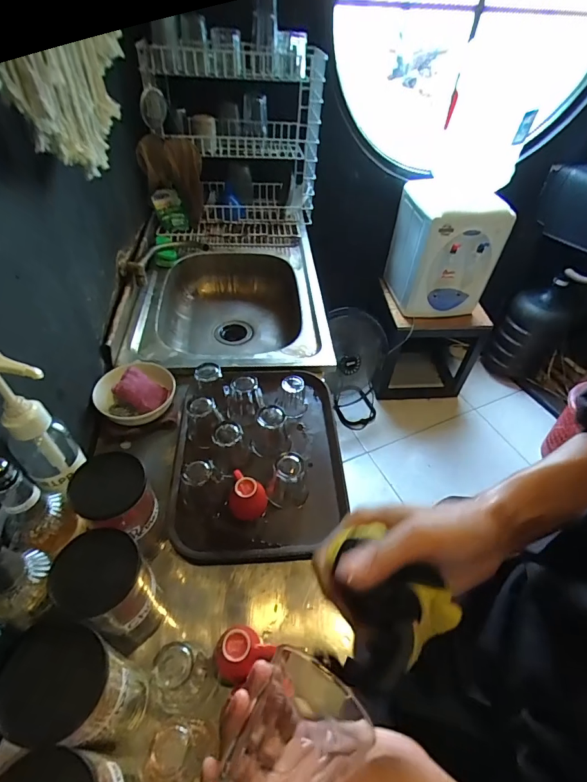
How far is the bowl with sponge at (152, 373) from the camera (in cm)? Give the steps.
Opposite edges: (92, 392), (175, 391)
True size ~ 16.3 cm
Apparent size = sqrt((175 - 92)**2 + (392 - 391)**2) = 83 px
Focal length ~ 400 px
Distance = focal length * true size / apparent size = 400 * 16.3 / 83 = 78.6 cm
